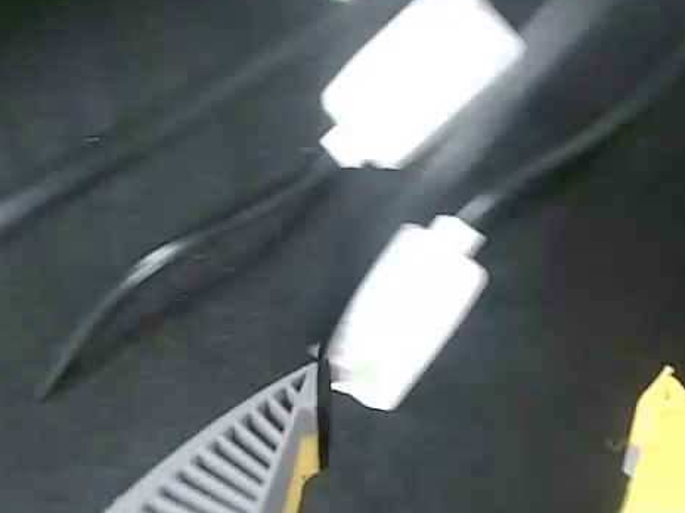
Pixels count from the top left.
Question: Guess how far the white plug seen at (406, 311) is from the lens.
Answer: Roughly 18.1 cm.

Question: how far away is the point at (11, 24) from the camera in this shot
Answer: About 21.9 cm from the camera.

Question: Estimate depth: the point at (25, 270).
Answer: Its depth is about 21.8 cm.

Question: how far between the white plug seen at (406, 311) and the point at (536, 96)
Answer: That's roughly 7.6 cm.

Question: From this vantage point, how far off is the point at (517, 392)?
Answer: 19.8 cm from the camera.

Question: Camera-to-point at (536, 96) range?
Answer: That's 19.8 cm.

